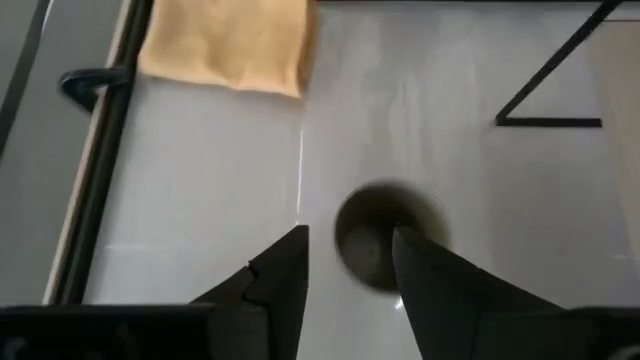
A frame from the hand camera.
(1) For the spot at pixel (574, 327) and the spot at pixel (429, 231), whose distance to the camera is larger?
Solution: The spot at pixel (429, 231).
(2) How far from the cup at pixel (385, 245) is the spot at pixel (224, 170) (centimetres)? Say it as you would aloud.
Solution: Twenty centimetres.
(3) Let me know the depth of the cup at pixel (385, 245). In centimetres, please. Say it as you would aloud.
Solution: Thirty-three centimetres.
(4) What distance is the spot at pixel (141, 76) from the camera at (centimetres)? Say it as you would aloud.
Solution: Forty centimetres.
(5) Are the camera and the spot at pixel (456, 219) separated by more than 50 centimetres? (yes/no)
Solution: No.
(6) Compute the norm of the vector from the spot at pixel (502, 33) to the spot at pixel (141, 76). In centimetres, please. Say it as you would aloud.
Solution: Forty-six centimetres.
